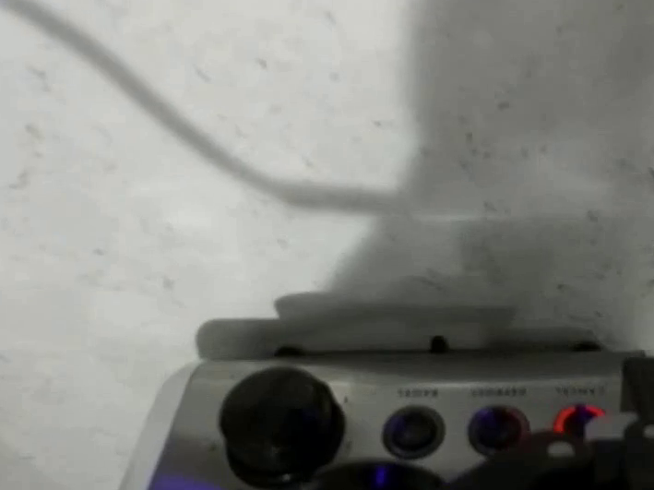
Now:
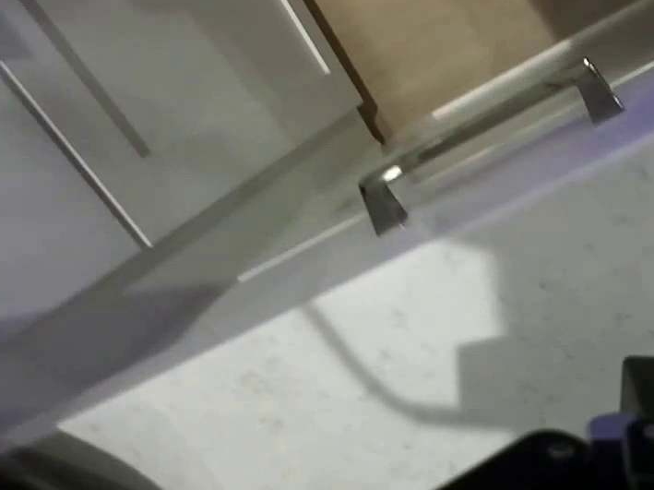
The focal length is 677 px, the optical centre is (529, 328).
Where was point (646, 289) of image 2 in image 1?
[422, 93]
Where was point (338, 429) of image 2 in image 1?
[0, 225]
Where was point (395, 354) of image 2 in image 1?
[58, 135]
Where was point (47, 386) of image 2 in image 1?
out of view
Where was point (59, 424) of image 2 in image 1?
out of view
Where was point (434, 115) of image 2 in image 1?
out of view
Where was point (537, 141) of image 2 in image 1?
out of view
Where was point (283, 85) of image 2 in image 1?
out of view
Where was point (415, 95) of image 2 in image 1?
out of view
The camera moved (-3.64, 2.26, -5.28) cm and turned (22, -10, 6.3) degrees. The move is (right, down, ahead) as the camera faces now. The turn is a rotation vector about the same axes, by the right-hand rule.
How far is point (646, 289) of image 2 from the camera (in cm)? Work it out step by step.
Same point in image 1: (422, 93)
Lens distortion: small
Without the rotation = (422, 93) rotated by (-22, 10, -6.3) degrees = (535, 369)
Parallax in x = 535 - 646 = -111 px
Pixels from centre = 535 - 529 = 6 px
Depth = (focal length · move right - pixels from centre · move ahead) / parallax = (677 · (-3.64) - 6 · (-5.28)) / (-111) = (-2464.28 - (-31.68)) / (-111) = -2432.6 / (-111) = 21.9 cm
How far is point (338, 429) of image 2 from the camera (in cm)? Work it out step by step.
Same point in image 1: (0, 225)
Lens distortion: small
Without the rotation = (0, 225) rotated by (-22, 10, -6.3) degrees = (164, 534)
Parallax in x = 164 - 338 = -174 px
Pixels from centre = 164 - 529 = -365 px
Depth = (focal length · move right - pixels from centre · move ahead) / parallax = (677 · (-3.64) - (-365) · (-5.28)) / (-174) = (-2464.28 - 1927.2) / (-174) = -4391.48 / (-174) = 25.2 cm
